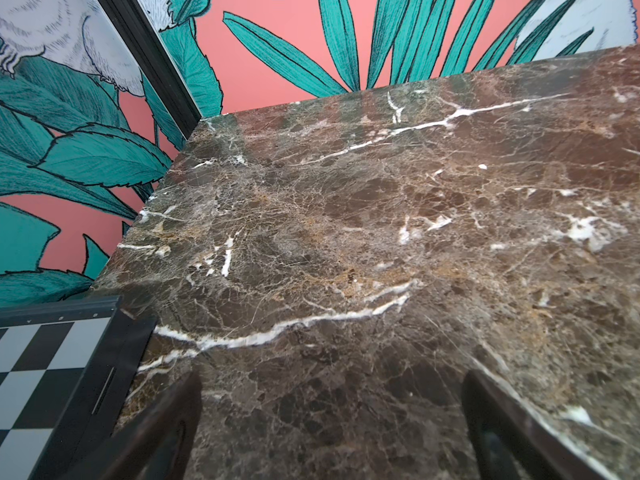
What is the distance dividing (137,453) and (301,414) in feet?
0.33

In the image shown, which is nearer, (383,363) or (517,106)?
(383,363)

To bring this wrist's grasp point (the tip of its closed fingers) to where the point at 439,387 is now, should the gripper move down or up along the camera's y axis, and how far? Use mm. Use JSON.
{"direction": "down", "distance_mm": 26}

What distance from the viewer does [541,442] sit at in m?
0.06

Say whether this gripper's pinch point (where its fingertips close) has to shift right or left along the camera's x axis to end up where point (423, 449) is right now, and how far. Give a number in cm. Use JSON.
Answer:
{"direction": "right", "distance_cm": 4.8}

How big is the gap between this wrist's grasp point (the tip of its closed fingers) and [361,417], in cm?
6.8

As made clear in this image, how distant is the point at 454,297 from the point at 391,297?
0.04 metres

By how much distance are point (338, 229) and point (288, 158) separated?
0.12m

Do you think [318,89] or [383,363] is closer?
[383,363]

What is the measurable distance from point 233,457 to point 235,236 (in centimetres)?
15.4

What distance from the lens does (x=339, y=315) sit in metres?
0.18

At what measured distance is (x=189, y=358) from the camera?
0.622 ft

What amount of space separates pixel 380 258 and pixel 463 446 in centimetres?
11.0

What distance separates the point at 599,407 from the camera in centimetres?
12.6

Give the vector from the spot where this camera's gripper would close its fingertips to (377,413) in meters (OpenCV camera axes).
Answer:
(0.028, 0.038, 0.050)

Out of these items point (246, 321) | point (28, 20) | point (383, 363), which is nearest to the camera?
point (383, 363)

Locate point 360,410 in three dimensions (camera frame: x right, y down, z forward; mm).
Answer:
(22, 86, 148)

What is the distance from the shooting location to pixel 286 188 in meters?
0.27

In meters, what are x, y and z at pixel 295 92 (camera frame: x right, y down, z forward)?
(-0.037, -0.210, 0.404)

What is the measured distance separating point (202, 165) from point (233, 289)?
19.0 cm

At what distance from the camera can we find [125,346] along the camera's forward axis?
185 mm

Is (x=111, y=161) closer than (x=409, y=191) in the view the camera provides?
No

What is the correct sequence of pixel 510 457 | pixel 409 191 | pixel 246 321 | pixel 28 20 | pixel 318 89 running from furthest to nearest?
1. pixel 318 89
2. pixel 28 20
3. pixel 409 191
4. pixel 246 321
5. pixel 510 457

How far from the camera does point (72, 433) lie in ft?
0.49

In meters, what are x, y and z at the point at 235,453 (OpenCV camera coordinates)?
(-0.046, 0.108, 0.151)

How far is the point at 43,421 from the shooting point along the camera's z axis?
5.82 inches

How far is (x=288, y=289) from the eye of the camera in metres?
0.20
